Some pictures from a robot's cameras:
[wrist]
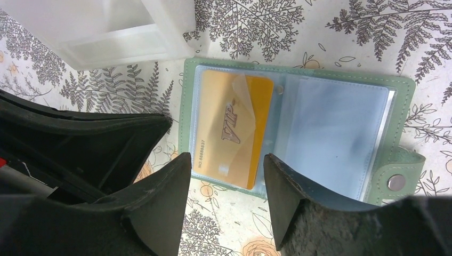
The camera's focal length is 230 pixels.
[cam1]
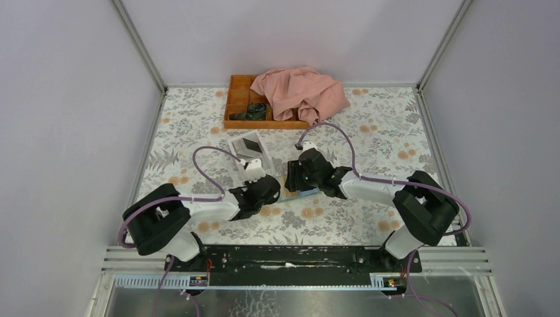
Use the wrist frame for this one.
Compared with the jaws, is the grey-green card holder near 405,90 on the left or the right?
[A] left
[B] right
[B] right
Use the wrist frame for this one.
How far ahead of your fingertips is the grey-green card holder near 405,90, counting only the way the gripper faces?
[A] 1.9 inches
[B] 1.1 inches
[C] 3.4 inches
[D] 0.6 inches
[B] 1.1 inches
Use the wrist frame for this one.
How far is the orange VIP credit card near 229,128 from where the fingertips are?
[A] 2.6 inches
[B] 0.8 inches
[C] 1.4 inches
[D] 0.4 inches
[C] 1.4 inches
